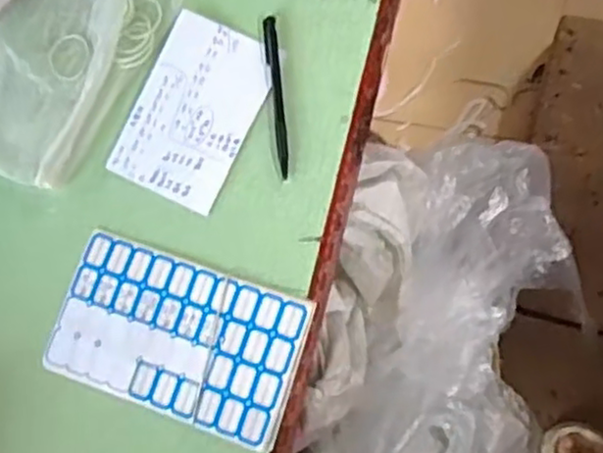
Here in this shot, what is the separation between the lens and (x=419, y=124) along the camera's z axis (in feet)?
4.301

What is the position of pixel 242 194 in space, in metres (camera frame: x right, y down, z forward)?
(-0.049, -0.026, 0.579)

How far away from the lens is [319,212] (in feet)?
1.856

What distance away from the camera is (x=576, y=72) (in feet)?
3.787

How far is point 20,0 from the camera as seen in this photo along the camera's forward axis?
623mm

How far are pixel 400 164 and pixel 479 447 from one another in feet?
0.981

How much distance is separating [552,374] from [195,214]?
780mm

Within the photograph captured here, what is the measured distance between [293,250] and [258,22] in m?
0.199

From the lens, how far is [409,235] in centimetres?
69.7

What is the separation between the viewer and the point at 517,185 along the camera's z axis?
2.275 ft

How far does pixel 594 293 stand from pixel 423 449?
535mm

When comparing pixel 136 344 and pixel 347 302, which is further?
pixel 347 302

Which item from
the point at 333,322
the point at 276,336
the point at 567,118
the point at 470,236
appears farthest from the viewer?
the point at 567,118

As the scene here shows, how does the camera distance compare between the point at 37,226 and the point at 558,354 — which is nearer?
the point at 37,226

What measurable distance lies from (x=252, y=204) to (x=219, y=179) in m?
0.037

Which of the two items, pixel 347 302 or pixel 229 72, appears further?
pixel 347 302

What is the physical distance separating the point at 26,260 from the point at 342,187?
0.907 feet

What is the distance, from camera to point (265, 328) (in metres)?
0.555

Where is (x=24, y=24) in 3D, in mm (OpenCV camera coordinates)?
(-247, -180, 617)

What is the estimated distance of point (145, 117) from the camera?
1.969 feet

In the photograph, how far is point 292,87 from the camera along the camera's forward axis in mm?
584

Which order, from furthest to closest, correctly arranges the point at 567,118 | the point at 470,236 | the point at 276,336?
the point at 567,118 → the point at 470,236 → the point at 276,336

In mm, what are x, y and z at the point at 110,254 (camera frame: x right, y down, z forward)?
(-161, 24, 586)
